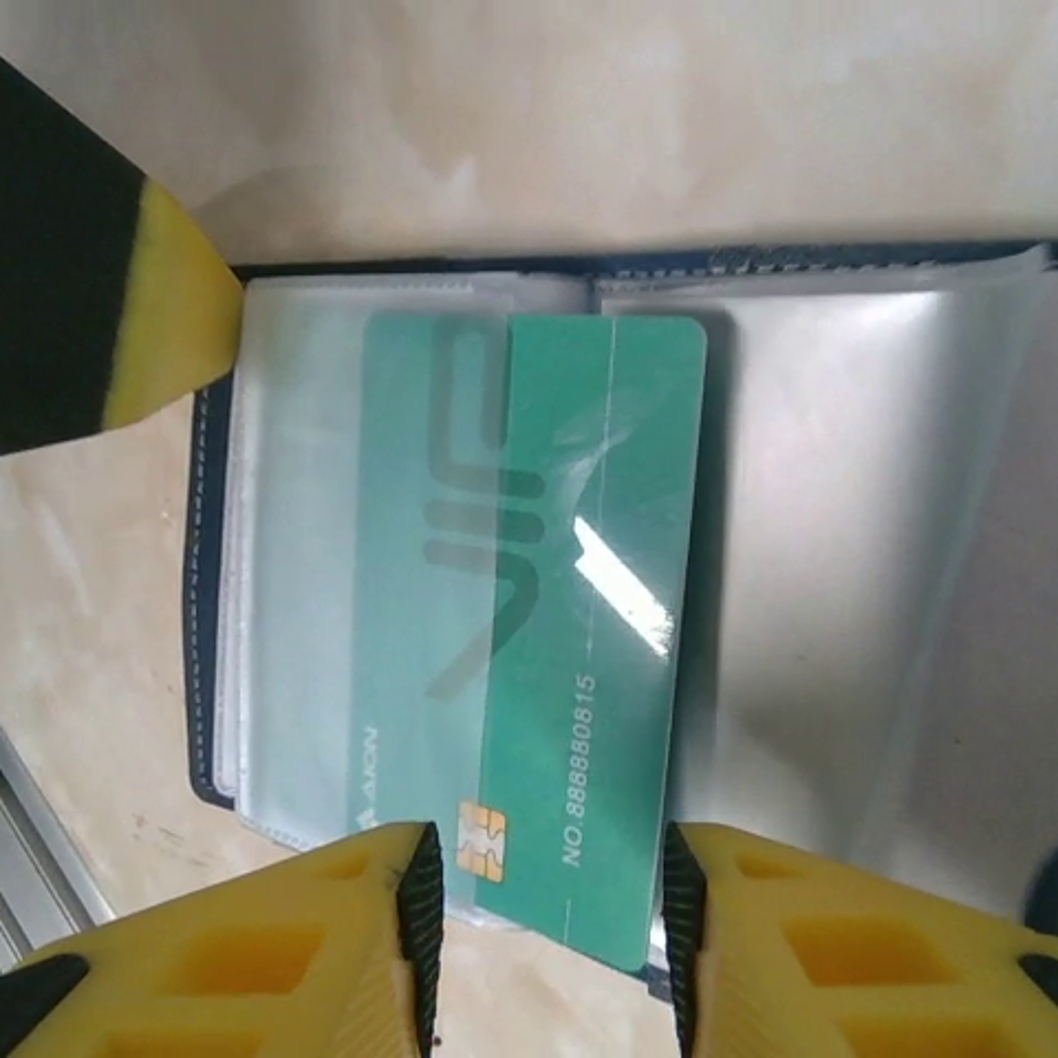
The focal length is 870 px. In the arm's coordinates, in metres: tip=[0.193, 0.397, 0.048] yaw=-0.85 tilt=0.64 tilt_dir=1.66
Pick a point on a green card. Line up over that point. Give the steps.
Green card: pixel (545, 662)
Going straight down, the gripper lands at: (648, 792)
Offset right in the image ≈ -0.014 m
Offset up in the image ≈ 0.015 m
Image right, in the arm's axes = (cos(yaw), sin(yaw)) = (cos(-0.85), sin(-0.85)) = (0.660, -0.751)
Image up, in the arm's axes = (-sin(yaw), cos(yaw)) = (0.751, 0.660)
Move = offset right × image right + offset up × image up = -0.014 × (0.660, -0.751) + 0.015 × (0.751, 0.660) = (0.002, 0.020) m
Target = tip + move = (0.193, 0.397) + (0.002, 0.020) = (0.195, 0.417) m
Distance to move = √(0.002² + 0.020²) = 0.02010 m
Lined up already (within 0.02 m)? 0.02010 ≥ 0.02, so no
